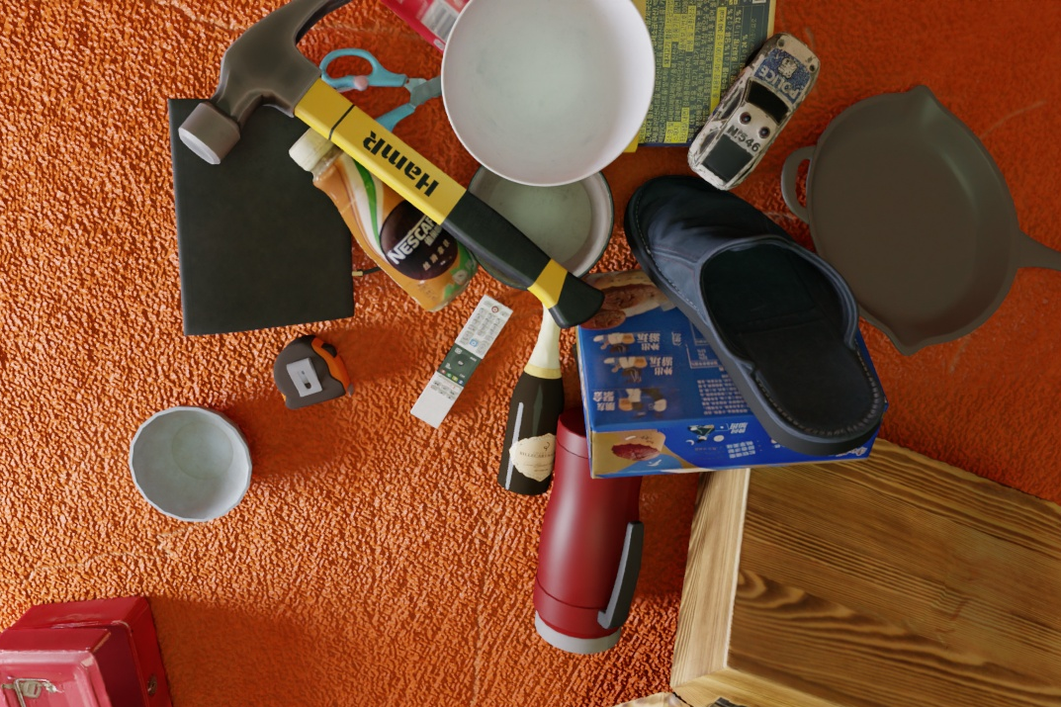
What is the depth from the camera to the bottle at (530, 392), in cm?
76.5
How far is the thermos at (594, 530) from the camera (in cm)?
76.2
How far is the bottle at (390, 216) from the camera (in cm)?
70.0
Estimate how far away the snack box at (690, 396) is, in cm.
69.3
